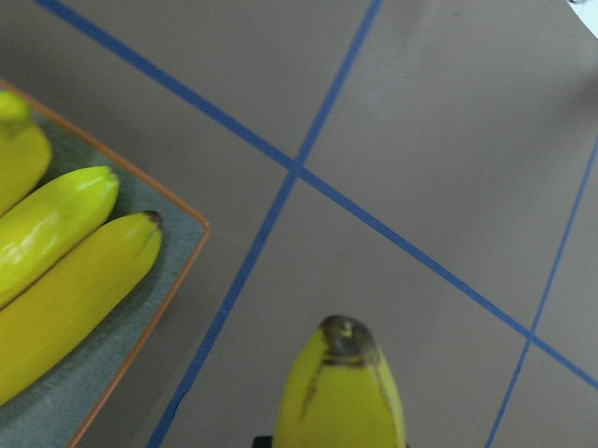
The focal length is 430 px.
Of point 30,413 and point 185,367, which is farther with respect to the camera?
point 185,367

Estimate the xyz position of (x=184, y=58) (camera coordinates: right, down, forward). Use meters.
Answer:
(-0.090, -0.131, 0.339)

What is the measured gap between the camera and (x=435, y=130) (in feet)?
1.562

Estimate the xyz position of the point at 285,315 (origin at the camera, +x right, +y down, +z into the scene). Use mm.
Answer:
(-12, 81, 393)

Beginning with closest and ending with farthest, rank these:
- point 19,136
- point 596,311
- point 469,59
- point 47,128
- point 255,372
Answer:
point 19,136 < point 47,128 < point 255,372 < point 469,59 < point 596,311

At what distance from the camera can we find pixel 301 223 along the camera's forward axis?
1.301 feet

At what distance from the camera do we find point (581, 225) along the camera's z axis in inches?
24.81

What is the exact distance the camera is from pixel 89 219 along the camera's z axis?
0.875 feet

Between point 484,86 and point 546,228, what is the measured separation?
217 millimetres

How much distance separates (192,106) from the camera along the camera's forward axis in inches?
13.49

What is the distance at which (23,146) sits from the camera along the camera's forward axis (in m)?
0.252

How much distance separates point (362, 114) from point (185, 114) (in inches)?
6.88

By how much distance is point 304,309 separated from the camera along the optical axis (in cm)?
40.2

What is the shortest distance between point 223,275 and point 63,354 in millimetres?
132

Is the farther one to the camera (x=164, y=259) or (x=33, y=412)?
(x=164, y=259)

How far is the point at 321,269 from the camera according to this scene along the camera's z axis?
410 millimetres

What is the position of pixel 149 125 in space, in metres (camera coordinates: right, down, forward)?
(-0.113, -0.076, 0.328)

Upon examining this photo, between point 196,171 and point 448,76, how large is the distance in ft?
1.017

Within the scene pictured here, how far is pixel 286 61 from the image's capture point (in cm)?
38.3

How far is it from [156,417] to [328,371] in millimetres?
236

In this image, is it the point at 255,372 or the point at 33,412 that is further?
the point at 255,372

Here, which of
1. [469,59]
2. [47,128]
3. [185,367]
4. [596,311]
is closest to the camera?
[47,128]

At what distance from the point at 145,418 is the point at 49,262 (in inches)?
5.94
